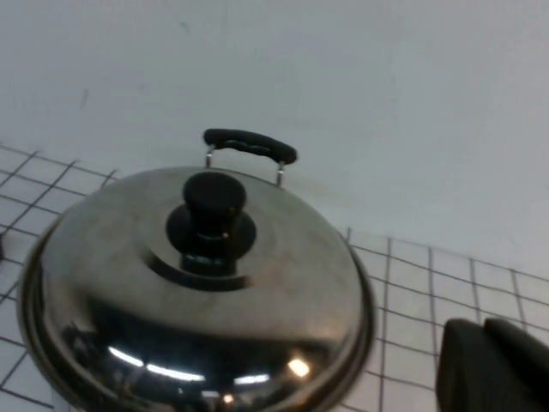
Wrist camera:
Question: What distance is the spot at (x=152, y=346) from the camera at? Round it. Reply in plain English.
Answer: Relative to the camera, the spot at (x=152, y=346) sits at a depth of 27cm.

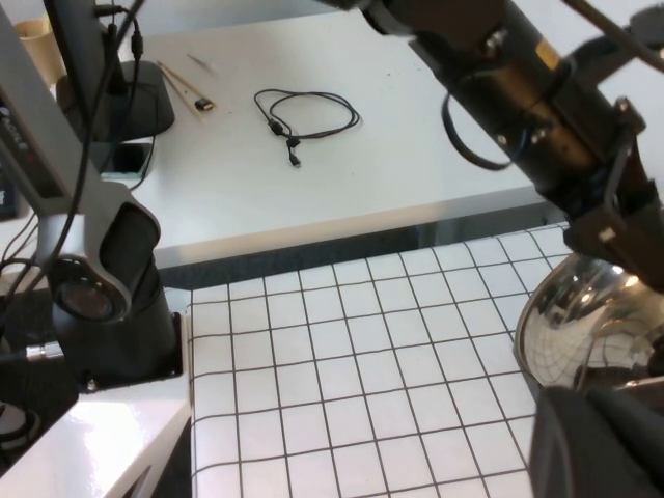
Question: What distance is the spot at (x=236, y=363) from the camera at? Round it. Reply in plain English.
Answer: Relative to the camera, the spot at (x=236, y=363) sits at a depth of 61cm.

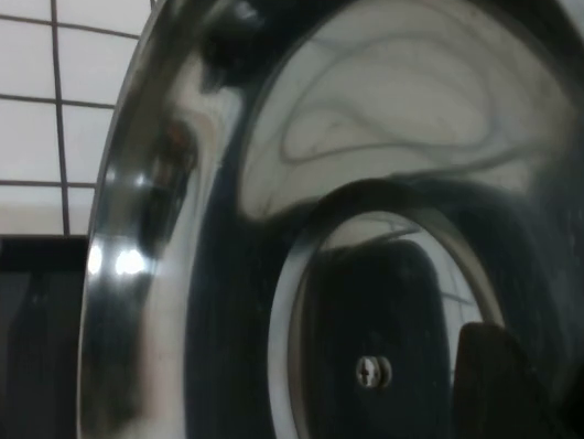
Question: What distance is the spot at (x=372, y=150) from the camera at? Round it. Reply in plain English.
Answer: Relative to the camera, the spot at (x=372, y=150) sits at a depth of 16cm.

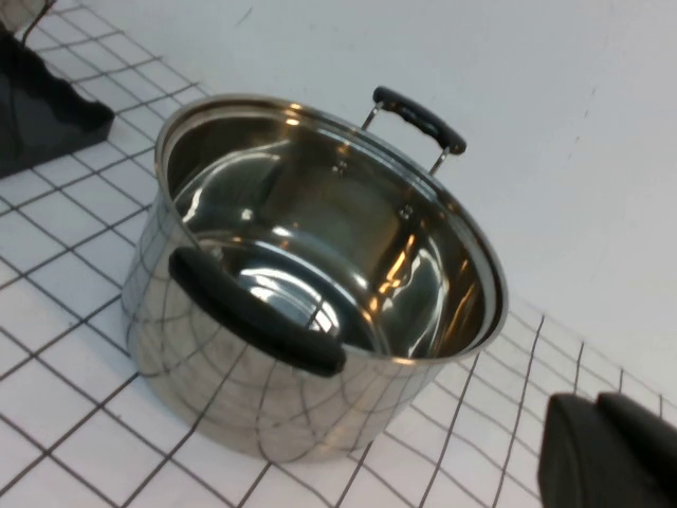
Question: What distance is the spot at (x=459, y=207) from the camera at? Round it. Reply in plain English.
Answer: Relative to the camera, the spot at (x=459, y=207) sits at a depth of 45cm.

